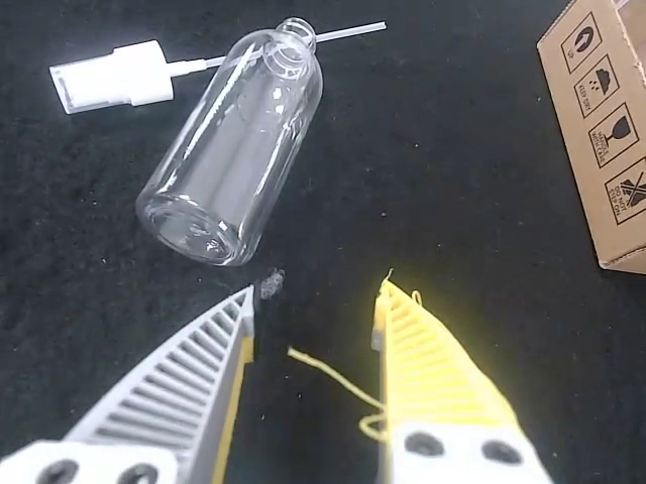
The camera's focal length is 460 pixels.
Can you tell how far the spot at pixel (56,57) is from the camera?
The range from the camera to the spot at pixel (56,57) is 21.5 cm.
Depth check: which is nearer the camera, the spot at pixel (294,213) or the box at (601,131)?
Comparing the spot at pixel (294,213) with the box at (601,131), the nearer to the camera is the spot at pixel (294,213).
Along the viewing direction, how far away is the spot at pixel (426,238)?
The photo places the spot at pixel (426,238) at a depth of 21.7 cm.
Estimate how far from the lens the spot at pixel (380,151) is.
Measured from the camera, the spot at pixel (380,151) is 23.6 cm away.
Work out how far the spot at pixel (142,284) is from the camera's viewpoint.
Seen from the camera, the spot at pixel (142,284) lies at a depth of 17.7 cm.
